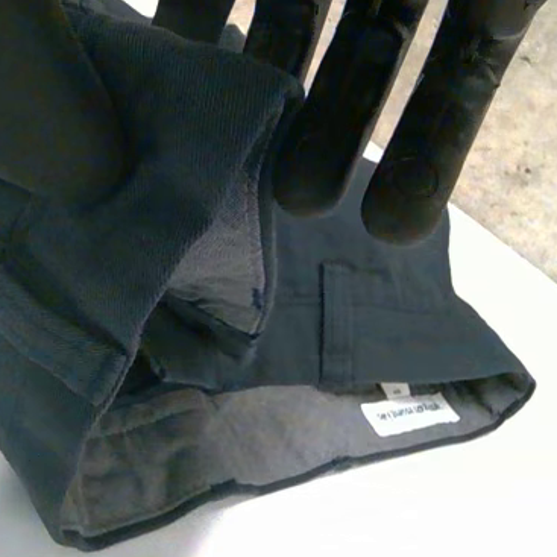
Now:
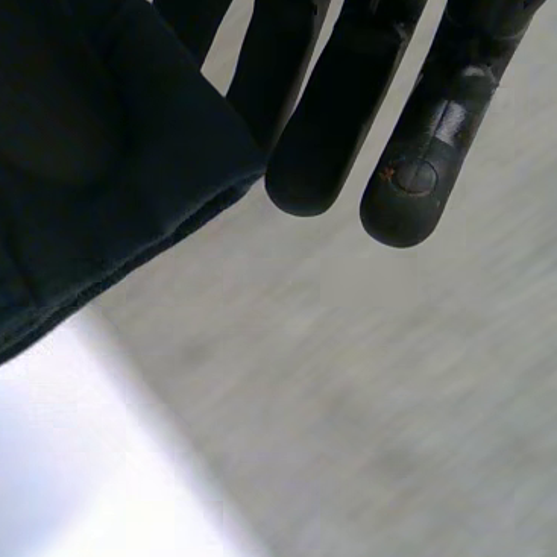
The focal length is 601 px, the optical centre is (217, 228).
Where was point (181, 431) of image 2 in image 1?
[520, 249]
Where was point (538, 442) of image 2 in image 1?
out of view
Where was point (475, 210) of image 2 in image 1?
out of view
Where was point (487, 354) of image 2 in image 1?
out of view
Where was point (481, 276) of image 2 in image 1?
out of view
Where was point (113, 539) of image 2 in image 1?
[517, 308]
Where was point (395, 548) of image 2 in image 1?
out of view
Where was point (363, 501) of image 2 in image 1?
out of view
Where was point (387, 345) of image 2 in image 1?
out of view
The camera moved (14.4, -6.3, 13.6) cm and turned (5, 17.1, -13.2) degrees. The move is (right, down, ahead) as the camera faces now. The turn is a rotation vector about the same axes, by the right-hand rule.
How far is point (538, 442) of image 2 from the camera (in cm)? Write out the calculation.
Match in image 1: out of view, so can't triangulate
Estimated depth ≈ 49.6 cm
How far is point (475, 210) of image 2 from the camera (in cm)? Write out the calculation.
Match in image 1: out of view, so can't triangulate
Estimated depth ≈ 50.9 cm
